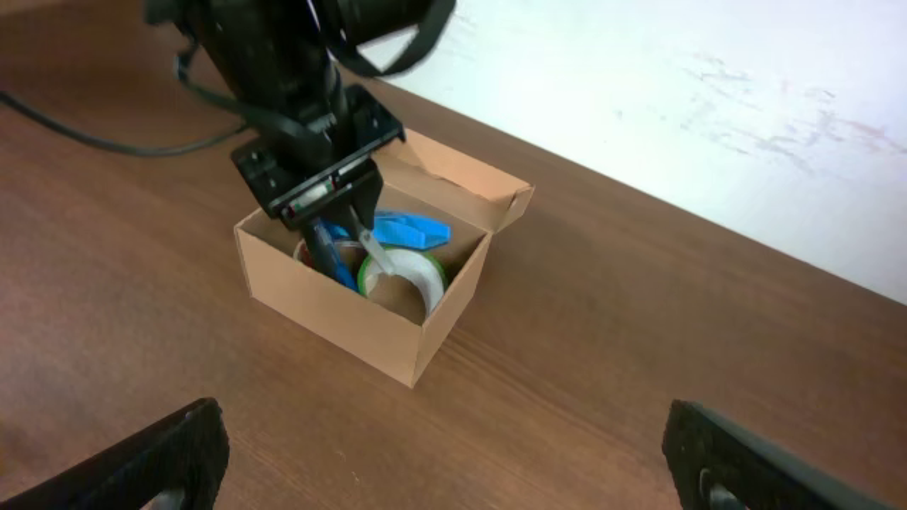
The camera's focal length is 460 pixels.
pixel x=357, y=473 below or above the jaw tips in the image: below
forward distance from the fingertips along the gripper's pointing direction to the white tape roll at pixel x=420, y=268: 34.1 cm
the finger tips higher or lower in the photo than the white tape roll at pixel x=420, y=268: lower
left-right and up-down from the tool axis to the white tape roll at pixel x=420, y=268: left: 3.2 cm, down: 13.3 cm
